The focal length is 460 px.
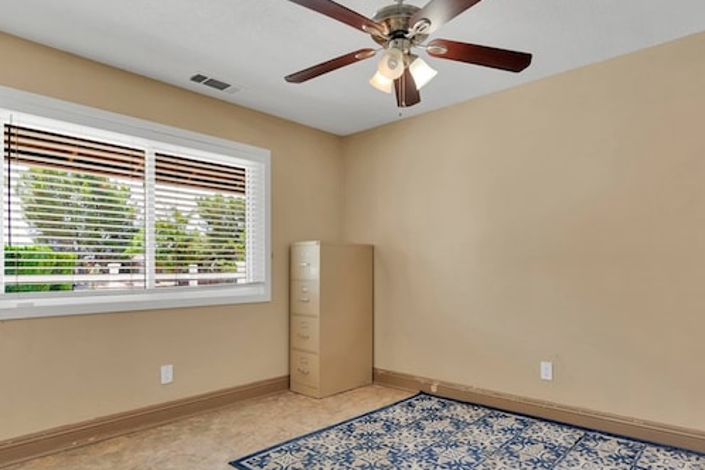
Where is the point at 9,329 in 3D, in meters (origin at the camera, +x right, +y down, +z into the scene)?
(-1.94, 0.54, 2.65)

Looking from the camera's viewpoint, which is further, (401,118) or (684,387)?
(401,118)

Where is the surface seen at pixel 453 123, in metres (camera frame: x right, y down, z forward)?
(0.84, -0.91, 3.79)

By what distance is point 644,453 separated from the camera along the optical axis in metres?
2.51

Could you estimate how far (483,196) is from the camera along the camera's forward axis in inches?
141

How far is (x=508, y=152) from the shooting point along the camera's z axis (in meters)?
3.46

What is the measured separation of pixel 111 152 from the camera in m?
3.17

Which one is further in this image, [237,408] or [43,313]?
[237,408]

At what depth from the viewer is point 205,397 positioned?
11.4ft

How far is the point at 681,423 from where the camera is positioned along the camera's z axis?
8.45ft

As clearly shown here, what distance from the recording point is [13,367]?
104 inches

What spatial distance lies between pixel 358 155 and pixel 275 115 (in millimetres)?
908

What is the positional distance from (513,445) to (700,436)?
3.44 feet

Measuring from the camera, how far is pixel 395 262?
4171mm

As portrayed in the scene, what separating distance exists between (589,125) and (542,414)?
6.63 feet

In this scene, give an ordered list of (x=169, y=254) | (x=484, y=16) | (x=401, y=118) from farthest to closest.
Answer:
(x=401, y=118)
(x=169, y=254)
(x=484, y=16)

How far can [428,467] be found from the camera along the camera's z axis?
7.92ft

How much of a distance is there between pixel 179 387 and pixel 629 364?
3.08 meters

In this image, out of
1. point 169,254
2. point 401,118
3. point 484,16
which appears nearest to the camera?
point 484,16

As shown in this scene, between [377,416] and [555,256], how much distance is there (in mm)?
1719

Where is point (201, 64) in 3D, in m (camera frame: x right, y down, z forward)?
(-0.98, -1.11, 3.10)

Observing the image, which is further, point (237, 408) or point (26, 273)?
point (237, 408)

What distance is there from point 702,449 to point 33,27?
4.46 metres
